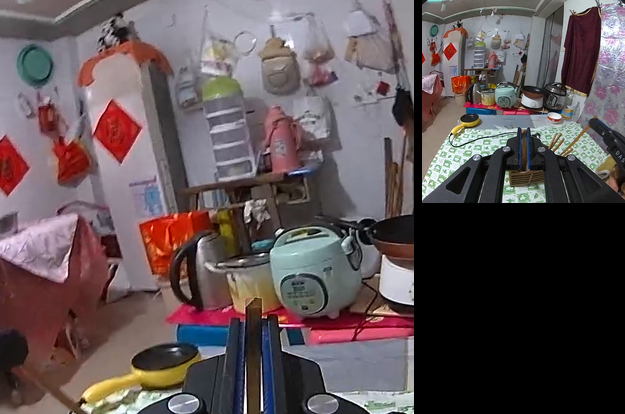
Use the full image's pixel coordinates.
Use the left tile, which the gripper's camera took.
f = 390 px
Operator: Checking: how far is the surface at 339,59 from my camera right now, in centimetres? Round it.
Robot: 216
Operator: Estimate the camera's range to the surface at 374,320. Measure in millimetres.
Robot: 810
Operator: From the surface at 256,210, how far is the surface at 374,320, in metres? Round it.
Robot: 1.32
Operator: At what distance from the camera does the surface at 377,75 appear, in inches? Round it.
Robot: 82
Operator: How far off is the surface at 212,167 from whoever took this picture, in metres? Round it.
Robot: 2.68
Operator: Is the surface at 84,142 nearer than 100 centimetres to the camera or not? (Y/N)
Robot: N.
